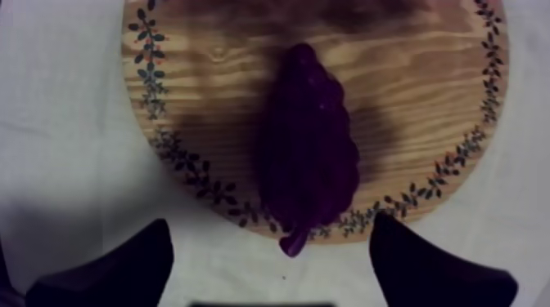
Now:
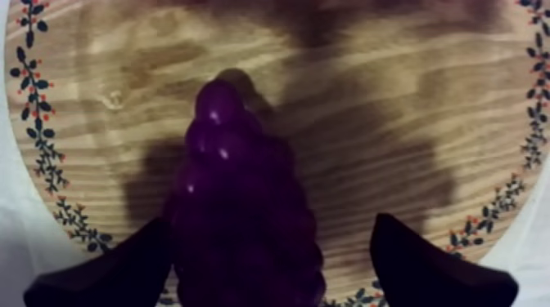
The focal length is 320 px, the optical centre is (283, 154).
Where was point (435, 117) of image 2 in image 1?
[421, 82]
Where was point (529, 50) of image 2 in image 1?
[483, 43]
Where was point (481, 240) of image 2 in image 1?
[458, 171]
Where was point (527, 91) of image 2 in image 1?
[482, 69]
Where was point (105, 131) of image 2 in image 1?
[208, 75]
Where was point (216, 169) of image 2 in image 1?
[304, 89]
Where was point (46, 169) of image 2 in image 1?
[150, 101]
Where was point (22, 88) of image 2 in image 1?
[139, 39]
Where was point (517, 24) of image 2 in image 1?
[475, 26]
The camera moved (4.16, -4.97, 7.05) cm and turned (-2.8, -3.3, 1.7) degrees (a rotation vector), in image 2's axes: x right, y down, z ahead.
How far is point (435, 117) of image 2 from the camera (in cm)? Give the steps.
Same point in image 1: (421, 82)
Lens distortion: too large to triangulate
Estimated depth ≈ 13.4 cm
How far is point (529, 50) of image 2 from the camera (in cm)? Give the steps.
Same point in image 1: (483, 43)
Lens distortion: too large to triangulate
Estimated depth ≈ 12.1 cm
